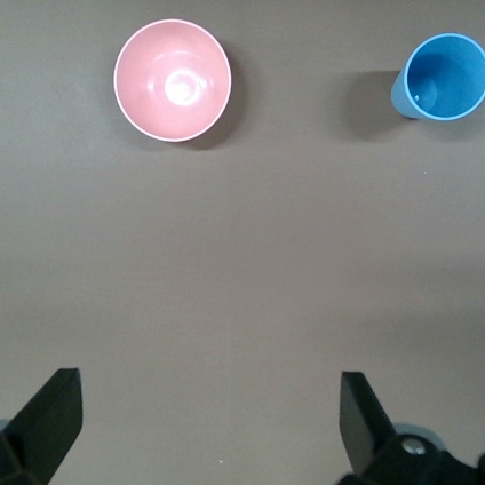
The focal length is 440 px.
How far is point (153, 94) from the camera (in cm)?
54.0
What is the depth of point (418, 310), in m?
0.564
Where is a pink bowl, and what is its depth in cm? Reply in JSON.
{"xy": [171, 79], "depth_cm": 54.0}
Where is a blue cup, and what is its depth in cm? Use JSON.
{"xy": [444, 77], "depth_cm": 50.3}
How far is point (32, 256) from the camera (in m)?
0.593
